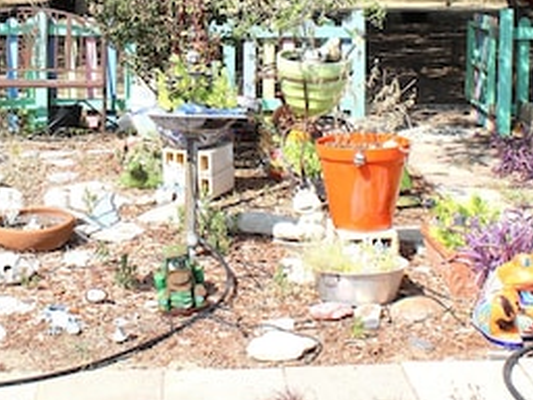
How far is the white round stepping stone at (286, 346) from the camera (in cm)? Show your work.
Edge pixels: (247, 344), (316, 350)
Physical size ≈ 26.6 cm
Size in pixels = √((316 - 247)² + (350 - 344)²) = 69 px
Focal length ≈ 1090 px
Distance = focal length · physical size / size in pixels = 1090 · 26.6 / 69 = 420.2 cm
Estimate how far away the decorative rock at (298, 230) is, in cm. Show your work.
Edge pixels: (272, 229), (325, 232)
Physical size ≈ 26.9 cm
Size in pixels = √((325 - 272)² + (232 - 229)²) = 53 px
Distance = focal length · physical size / size in pixels = 1090 · 26.9 / 53 = 553.2 cm
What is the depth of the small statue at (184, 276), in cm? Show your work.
Edge pixels: (180, 246), (180, 314)
Physical size ≈ 28.5 cm
Size in pixels = 314 - 246 = 68 px
Distance = focal length · physical size / size in pixels = 1090 · 28.5 / 68 = 456.8 cm
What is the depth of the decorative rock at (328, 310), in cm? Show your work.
Edge pixels: (308, 311), (354, 310)
Physical size ≈ 19.0 cm
Size in pixels = √((354 - 308)² + (311 - 310)²) = 46 px
Distance = focal length · physical size / size in pixels = 1090 · 19.0 / 46 = 450.2 cm
